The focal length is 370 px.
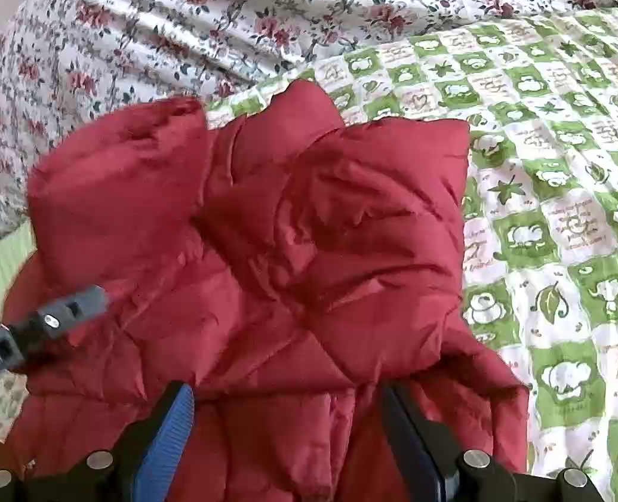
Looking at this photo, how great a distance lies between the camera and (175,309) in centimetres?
23.3

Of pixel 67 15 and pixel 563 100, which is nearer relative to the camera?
pixel 563 100

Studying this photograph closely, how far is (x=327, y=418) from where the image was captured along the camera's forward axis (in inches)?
5.85

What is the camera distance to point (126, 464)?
0.216 ft

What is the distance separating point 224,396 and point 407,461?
0.132m

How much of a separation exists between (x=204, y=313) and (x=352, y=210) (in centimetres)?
11.3

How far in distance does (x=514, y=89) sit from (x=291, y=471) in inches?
14.23

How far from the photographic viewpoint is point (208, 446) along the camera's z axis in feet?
0.596

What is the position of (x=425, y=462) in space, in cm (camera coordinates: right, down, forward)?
(2.8, 4.8, 7.2)

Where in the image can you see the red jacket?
[277, 300]

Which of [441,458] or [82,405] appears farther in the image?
[82,405]

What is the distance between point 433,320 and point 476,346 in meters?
0.023

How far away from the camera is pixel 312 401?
0.158 meters

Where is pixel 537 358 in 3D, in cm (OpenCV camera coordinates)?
(11.9, 5.1, 15.6)

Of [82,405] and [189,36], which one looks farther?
[189,36]

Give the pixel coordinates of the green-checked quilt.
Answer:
(605, 240)

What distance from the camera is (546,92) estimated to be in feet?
0.896

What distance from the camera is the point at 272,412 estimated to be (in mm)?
169

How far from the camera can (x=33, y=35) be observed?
351 millimetres
